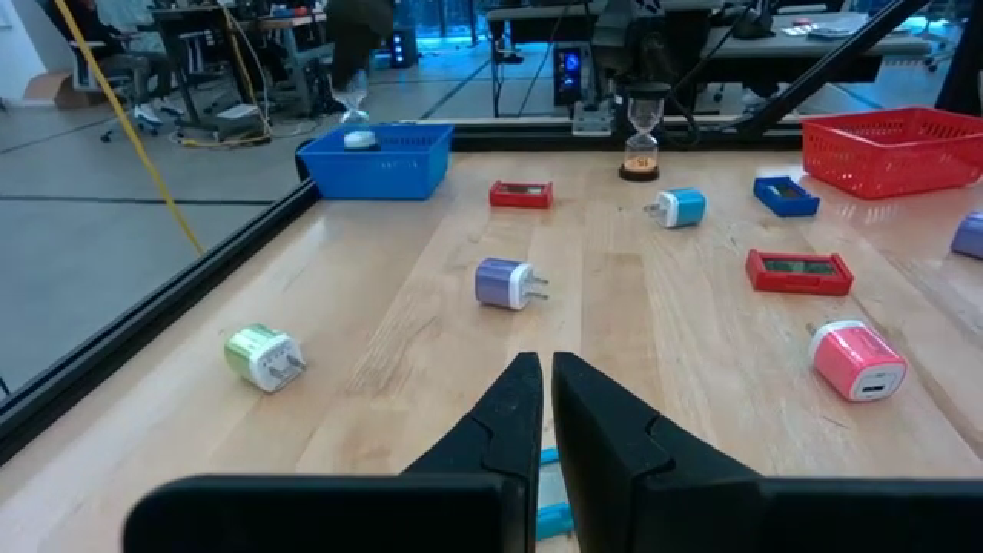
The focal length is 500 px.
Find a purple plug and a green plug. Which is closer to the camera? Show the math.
Purple plug: pixel (506, 284), depth ≈ 34.5 cm
Green plug: pixel (264, 354), depth ≈ 28.7 cm
Compare the depths: 28.7 < 34.5
Closer to the camera: green plug
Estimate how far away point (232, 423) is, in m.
0.280
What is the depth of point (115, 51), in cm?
361.9
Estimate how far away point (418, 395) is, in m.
0.292
